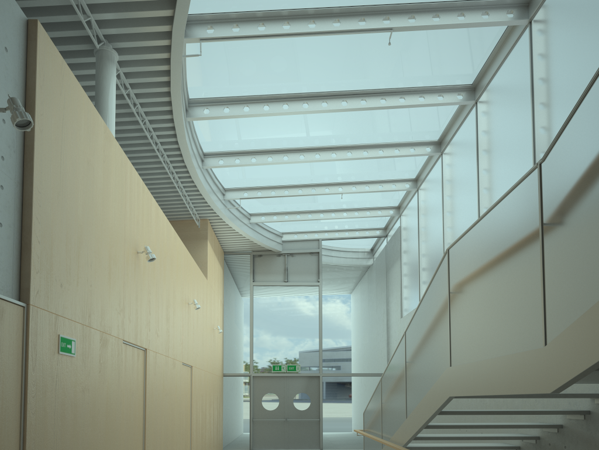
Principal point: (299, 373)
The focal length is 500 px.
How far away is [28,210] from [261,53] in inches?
179

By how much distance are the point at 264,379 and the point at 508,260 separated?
11.4 metres

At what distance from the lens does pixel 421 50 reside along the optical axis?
672cm

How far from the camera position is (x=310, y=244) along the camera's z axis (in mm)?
14443

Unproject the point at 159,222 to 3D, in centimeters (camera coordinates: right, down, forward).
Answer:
(-197, -214, 703)

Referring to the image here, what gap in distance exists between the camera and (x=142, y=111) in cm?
681

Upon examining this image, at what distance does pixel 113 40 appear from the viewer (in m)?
5.45

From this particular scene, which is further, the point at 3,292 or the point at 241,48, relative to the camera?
the point at 241,48

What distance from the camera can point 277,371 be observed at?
14150 millimetres

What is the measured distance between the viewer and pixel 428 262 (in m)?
10.3

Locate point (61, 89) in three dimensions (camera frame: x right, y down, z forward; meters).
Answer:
(-1.89, -2.26, 3.95)

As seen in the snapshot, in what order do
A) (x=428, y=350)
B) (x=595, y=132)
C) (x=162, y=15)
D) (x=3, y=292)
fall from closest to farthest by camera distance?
(x=595, y=132) < (x=3, y=292) < (x=428, y=350) < (x=162, y=15)

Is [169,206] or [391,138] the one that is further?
[169,206]

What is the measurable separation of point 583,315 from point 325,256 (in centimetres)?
1257

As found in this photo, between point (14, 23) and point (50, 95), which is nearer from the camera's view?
point (14, 23)

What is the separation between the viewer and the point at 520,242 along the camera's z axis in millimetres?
2904

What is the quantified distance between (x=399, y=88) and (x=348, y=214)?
5.21 m

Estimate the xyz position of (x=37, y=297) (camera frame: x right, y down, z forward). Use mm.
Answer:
(-1878, -549, 3565)

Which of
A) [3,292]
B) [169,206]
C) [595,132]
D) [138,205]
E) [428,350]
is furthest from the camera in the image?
[169,206]

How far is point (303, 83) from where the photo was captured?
726 cm

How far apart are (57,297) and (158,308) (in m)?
3.11

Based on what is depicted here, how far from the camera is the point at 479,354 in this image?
3.53 m

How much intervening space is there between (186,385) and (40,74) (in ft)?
19.4
